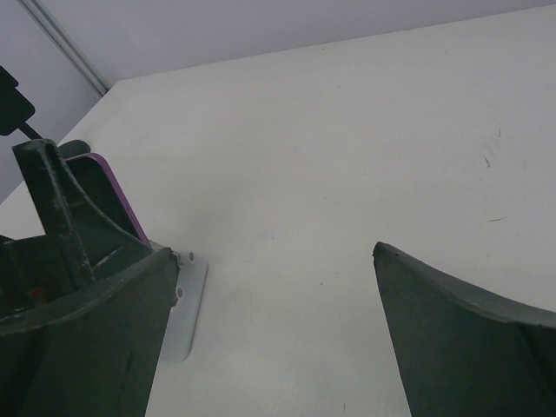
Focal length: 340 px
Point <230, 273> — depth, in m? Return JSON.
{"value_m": 0.354}
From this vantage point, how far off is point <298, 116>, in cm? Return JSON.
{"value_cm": 48.4}
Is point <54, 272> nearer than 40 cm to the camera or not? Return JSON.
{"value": true}
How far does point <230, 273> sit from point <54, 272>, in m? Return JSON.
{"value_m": 0.183}
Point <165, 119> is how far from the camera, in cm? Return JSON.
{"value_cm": 62.5}
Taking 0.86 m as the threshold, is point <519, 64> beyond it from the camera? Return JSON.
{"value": false}
